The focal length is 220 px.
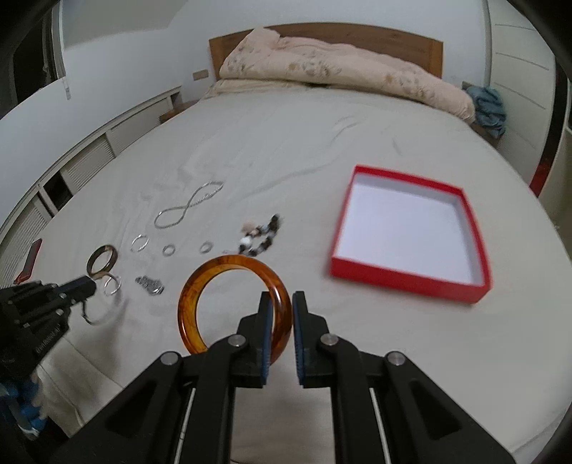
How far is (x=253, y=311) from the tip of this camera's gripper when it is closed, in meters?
0.12

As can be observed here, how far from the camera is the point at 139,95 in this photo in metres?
1.19

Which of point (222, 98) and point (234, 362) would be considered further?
point (222, 98)

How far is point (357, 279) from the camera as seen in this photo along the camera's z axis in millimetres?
233

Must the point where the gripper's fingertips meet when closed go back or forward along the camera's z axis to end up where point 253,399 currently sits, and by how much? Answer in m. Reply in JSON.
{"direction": "forward", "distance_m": 0.036}

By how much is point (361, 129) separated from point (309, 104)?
1.193ft

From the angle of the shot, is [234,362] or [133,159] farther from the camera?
[133,159]

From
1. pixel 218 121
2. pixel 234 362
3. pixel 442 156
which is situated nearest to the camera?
pixel 234 362

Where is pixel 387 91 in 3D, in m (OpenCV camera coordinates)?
(0.589, -0.848, 0.935)

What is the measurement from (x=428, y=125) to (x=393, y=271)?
0.79 meters

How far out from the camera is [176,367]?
0.190 feet

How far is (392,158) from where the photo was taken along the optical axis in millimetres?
437

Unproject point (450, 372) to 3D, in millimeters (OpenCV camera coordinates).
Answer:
(176, 140, 149)

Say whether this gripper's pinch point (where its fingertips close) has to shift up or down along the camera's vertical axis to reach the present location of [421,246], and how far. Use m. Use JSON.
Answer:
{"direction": "up", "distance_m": 0.029}

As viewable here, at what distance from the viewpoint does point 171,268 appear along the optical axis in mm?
280

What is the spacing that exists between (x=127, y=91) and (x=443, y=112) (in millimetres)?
2139

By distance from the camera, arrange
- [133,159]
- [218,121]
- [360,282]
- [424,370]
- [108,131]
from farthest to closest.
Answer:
1. [108,131]
2. [218,121]
3. [133,159]
4. [360,282]
5. [424,370]

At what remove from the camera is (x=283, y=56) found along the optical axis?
104.1cm

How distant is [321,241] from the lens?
288mm

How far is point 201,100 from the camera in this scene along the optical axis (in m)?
1.29

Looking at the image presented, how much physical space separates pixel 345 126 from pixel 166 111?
180.7 cm

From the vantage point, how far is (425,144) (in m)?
0.50

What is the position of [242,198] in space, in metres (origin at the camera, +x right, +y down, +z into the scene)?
(-0.071, -0.072, 0.368)

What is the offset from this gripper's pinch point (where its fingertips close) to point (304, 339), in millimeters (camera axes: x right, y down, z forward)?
(7, 2, -51)

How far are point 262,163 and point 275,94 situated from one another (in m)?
0.88

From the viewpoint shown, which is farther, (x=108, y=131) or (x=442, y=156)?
(x=108, y=131)

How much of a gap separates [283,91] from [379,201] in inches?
44.39
